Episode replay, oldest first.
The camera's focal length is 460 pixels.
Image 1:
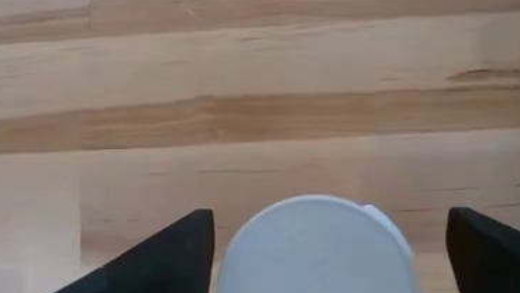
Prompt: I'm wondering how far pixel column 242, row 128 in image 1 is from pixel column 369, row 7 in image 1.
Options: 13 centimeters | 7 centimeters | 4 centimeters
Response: 7 centimeters

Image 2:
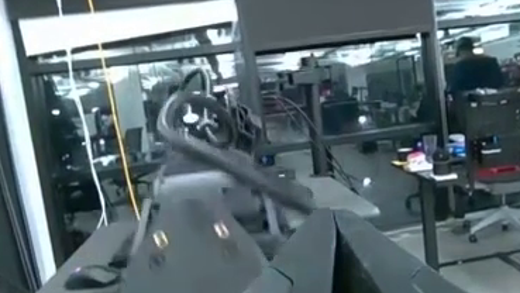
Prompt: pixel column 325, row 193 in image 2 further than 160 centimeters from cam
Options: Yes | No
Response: No

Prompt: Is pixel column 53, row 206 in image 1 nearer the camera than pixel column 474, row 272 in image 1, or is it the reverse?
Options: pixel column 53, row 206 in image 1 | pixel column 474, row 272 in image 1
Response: pixel column 474, row 272 in image 1

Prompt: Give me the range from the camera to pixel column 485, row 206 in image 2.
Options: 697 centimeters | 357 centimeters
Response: 357 centimeters

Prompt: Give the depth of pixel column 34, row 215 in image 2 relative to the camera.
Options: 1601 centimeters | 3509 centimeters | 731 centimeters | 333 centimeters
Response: 333 centimeters

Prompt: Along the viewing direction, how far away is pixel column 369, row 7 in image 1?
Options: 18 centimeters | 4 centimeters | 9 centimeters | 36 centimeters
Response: 18 centimeters

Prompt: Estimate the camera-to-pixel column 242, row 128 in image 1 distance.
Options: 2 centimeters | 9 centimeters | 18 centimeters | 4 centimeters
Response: 18 centimeters

